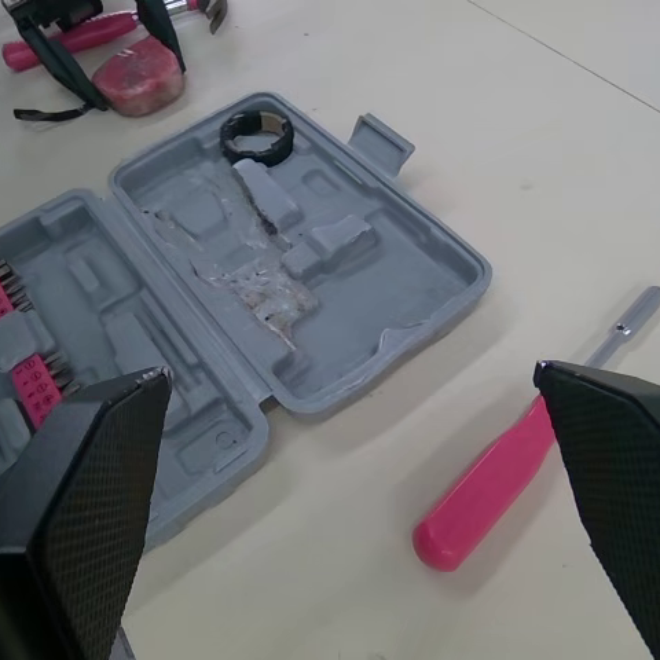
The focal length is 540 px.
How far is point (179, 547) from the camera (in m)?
0.22
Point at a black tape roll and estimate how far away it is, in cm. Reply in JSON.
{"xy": [250, 123], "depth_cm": 33.5}
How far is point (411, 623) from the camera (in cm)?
19.8
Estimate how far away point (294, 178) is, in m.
0.31
